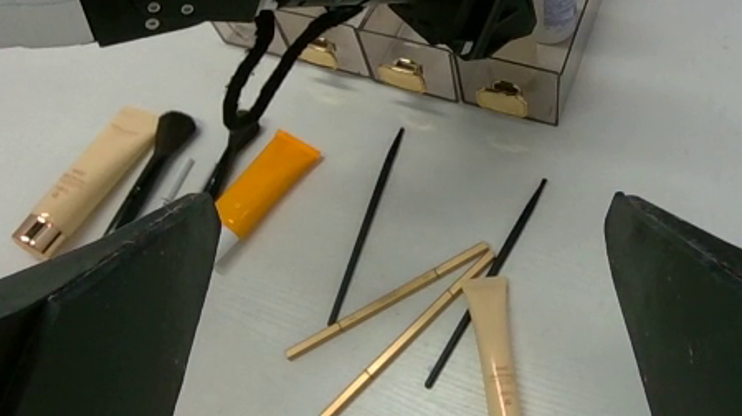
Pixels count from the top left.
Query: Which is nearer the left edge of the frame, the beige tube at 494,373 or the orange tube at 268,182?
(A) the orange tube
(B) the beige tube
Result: (A)
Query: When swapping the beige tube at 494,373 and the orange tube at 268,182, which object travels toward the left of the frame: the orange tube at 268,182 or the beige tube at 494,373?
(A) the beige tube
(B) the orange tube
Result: (A)
